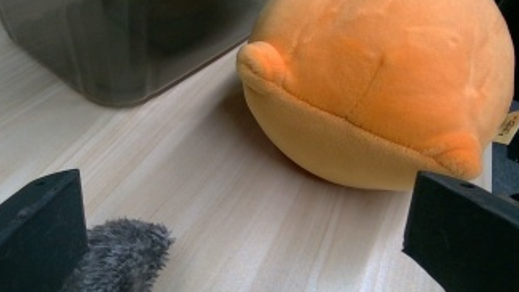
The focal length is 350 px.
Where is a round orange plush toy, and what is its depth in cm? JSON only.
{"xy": [387, 71], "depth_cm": 13.3}
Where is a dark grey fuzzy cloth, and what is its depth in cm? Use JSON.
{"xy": [103, 286], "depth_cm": 10.1}
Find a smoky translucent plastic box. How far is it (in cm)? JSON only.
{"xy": [131, 29], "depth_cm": 17.5}
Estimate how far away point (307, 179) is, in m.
0.20
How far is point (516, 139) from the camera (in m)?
1.30
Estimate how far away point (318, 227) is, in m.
0.18
